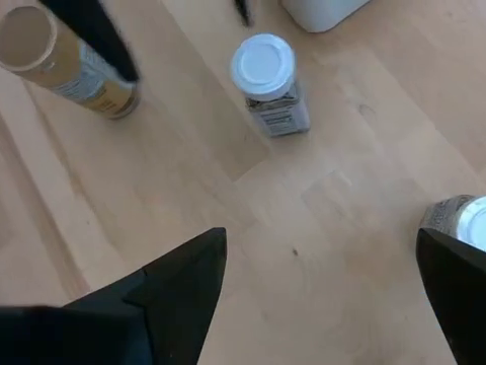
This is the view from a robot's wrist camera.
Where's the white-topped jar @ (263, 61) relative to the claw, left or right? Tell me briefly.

Looks like left.

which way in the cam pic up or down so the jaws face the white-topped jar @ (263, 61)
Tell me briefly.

Up, in its own frame.

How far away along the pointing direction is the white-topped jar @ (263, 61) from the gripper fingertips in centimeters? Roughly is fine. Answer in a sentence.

That'd be 14 centimeters.

